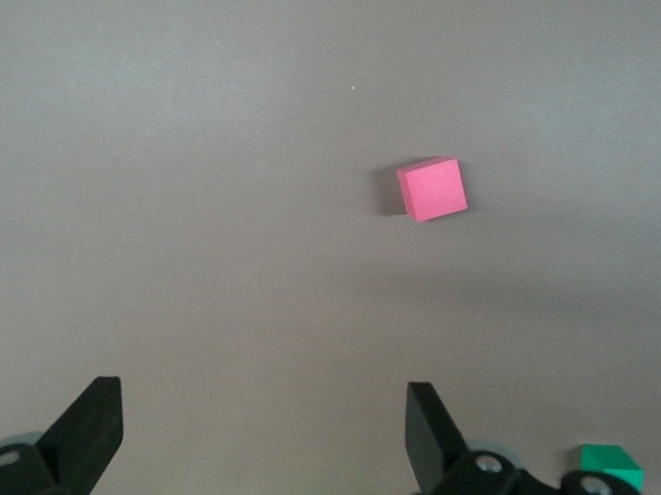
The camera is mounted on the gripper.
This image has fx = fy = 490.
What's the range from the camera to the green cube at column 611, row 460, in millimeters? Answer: 633 millimeters
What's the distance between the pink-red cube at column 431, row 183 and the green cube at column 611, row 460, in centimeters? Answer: 45.2 centimeters
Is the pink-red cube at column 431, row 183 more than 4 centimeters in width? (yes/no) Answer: yes
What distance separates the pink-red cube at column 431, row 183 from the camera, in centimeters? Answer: 54.9 centimeters
